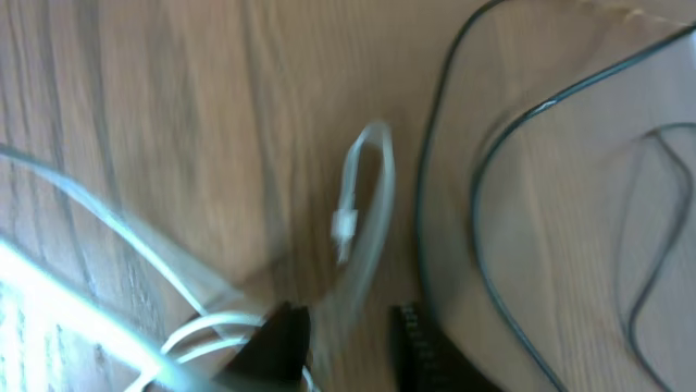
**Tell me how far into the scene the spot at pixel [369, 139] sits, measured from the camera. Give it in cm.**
21.2

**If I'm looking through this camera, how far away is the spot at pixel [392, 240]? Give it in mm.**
210

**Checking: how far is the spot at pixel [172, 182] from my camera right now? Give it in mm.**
164

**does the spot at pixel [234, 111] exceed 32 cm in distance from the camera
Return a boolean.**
false

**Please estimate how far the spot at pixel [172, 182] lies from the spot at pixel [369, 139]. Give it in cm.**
10.9

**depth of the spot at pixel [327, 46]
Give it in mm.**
208

